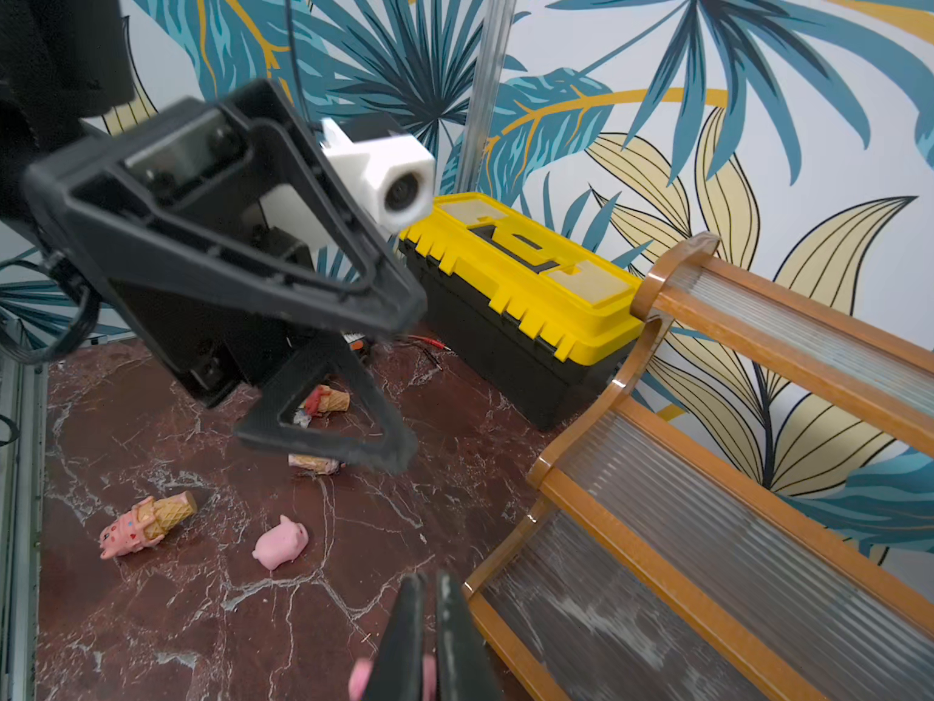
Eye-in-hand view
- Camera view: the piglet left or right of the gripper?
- Left, no doubt.
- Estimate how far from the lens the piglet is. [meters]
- I'd say 0.367 metres.
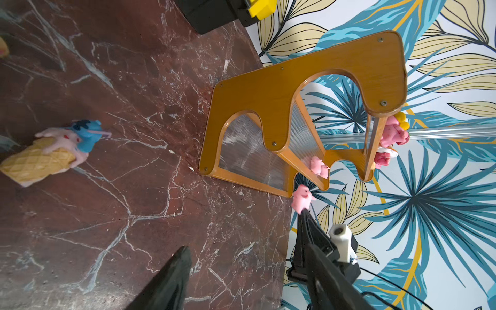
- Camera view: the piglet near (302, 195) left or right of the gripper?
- Right, no doubt.
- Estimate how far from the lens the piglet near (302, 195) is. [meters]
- I'd say 0.302 metres.
